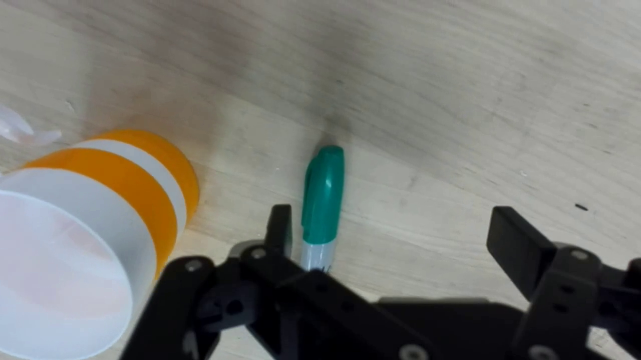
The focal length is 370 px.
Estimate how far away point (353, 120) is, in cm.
18.7
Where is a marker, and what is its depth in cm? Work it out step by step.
Location: (322, 205)
Opposite edges: (302, 206), (340, 210)
Size in the image = √((340 − 302)² + (210 − 206)²) = 38 px
Actual size ≈ 2.0 cm
Distance = focal length × actual size / size in the image = 370 × 2.0 / 38 = 19.5 cm
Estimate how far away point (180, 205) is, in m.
0.173
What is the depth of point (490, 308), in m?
0.095
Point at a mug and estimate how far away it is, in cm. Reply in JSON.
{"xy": [112, 215], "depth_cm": 12.8}
